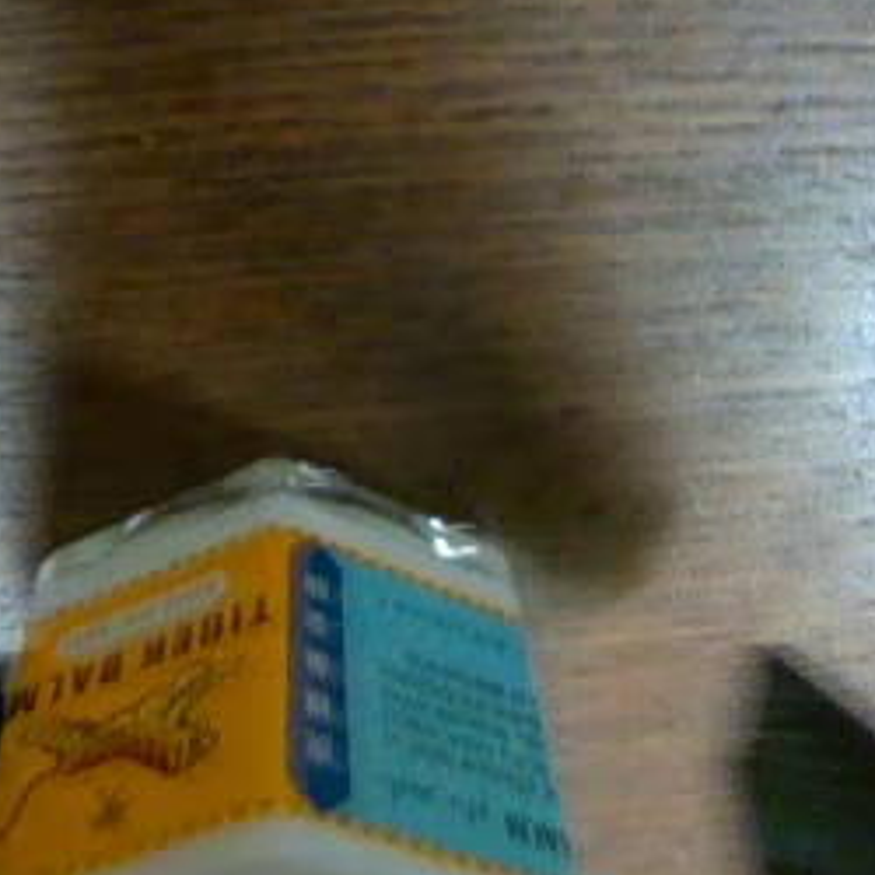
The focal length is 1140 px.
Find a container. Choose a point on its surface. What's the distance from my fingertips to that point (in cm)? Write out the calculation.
Where the fingertips would meet: at (384, 709), depth ≈ 9.5 cm
Container: at (278, 771), depth ≈ 6.4 cm
Forward = object depth - fingertip depth = 6.4 - 9.5 = -3.1 cm
Right of the fingertips ≈ -0.6 cm
Down from the fingertips ≈ -0.7 cm
Total distance = sqrt(forward^2 + right^2 + down^2) = sqrt((-3.1)^2 + (-0.6)^2 + (-0.7)^2) = 3.2 cm
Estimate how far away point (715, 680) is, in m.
0.112
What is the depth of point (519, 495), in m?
0.096
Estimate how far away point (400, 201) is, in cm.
7.9
